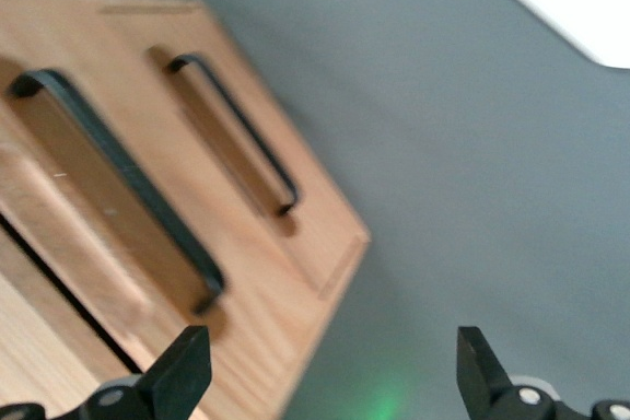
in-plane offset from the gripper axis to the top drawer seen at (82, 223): left: 5.5 inches; up: 1.0 inches
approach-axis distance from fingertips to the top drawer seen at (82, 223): 3.1 inches
